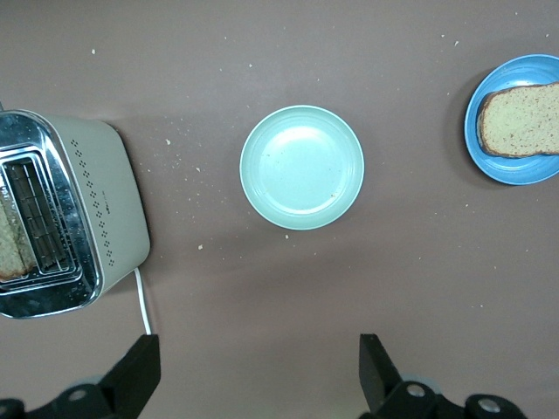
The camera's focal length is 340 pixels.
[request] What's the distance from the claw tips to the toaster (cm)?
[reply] 33.6 centimeters.
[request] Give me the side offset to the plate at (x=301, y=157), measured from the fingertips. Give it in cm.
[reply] 4.2 centimeters to the right.
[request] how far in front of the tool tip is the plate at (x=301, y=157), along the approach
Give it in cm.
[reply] 40.3 centimeters.
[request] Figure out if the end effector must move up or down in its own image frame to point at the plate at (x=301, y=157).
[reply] Up.
